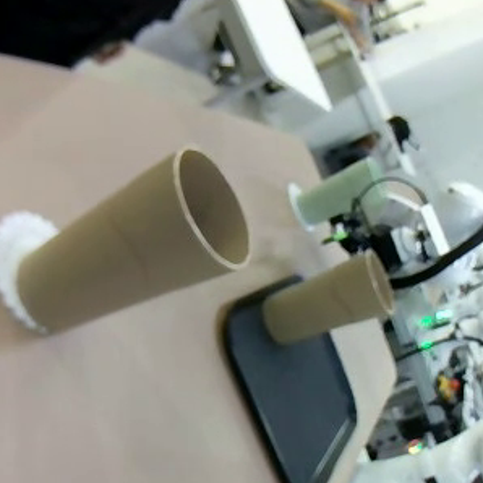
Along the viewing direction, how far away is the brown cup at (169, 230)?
It's roughly 337 millimetres from the lens.
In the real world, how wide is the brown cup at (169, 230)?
The brown cup at (169, 230): about 71 millimetres.
